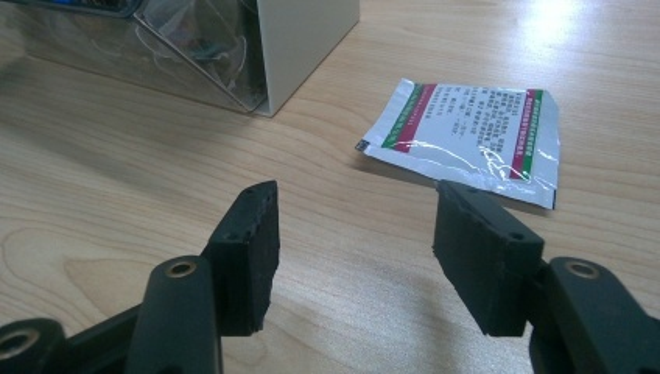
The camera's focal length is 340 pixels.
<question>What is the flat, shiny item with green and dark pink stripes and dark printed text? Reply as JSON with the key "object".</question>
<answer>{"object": "sachet"}</answer>
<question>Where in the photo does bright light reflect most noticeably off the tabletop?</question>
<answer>The brightest reflection on the tabletop is near the top right of the photo.</answer>
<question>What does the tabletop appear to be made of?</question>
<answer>It appears to be made of light wood or a wood-look laminate.</answer>
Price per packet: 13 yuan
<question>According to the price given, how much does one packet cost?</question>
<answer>13 yuan</answer>
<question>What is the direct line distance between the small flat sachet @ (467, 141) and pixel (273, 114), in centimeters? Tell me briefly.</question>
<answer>About 10.6 cm apart.</answer>
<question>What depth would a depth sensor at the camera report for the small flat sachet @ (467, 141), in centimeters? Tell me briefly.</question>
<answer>It's 15.8 cm away.</answer>
